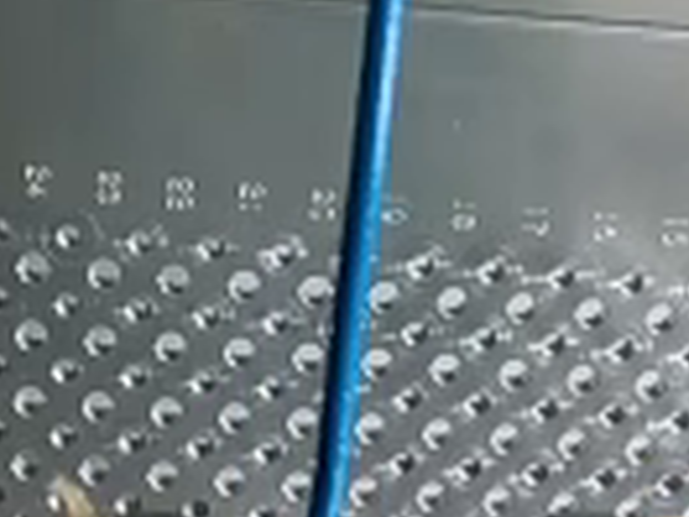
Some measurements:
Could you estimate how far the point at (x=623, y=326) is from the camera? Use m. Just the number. 0.450
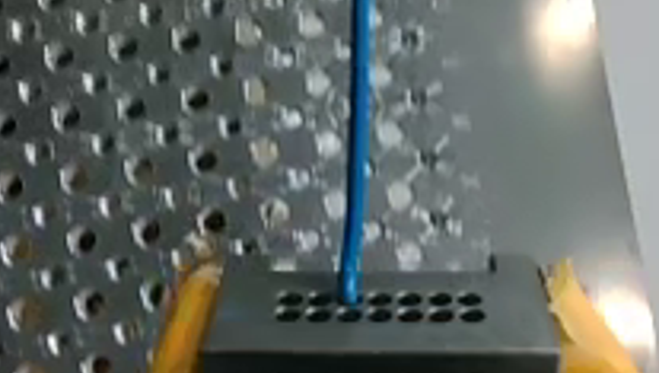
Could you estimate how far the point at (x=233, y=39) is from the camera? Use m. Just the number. 0.307
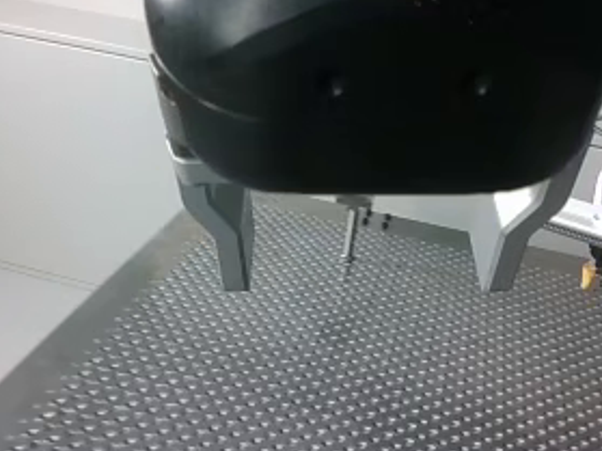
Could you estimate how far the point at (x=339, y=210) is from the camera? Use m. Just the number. 0.997
